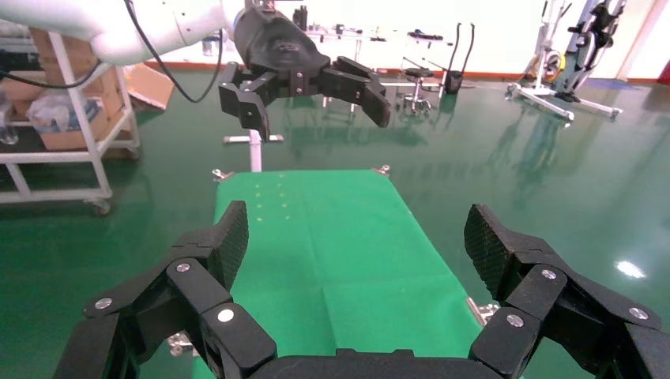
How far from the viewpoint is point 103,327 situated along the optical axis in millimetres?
78

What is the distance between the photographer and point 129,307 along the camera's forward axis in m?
0.087

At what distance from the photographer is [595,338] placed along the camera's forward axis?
0.292 ft

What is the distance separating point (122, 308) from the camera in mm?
86

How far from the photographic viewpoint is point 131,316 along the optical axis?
0.285 feet

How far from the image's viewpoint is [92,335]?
7.6cm
